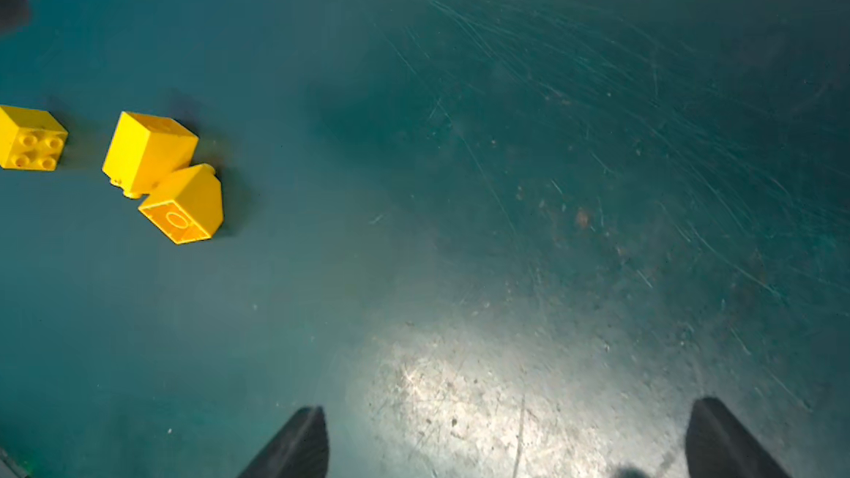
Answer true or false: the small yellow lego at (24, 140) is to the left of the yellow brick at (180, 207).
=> True.
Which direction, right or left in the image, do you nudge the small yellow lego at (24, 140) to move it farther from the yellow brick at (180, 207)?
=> Left.
